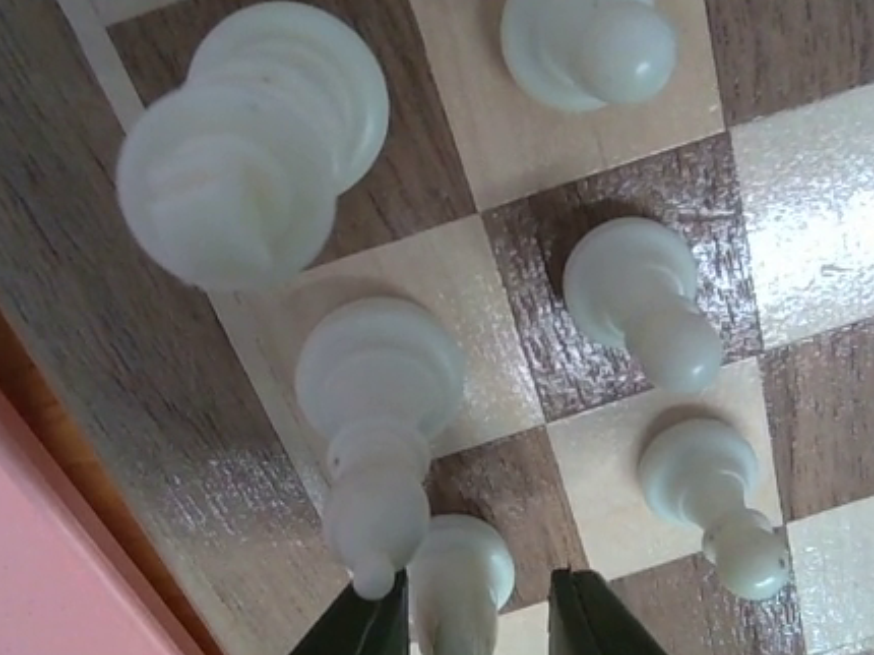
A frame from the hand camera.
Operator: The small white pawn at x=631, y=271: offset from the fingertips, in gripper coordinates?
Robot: 1.6 centimetres to the right, 4.0 centimetres up, 1.0 centimetres forward
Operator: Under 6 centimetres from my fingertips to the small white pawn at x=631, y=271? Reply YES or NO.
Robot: YES
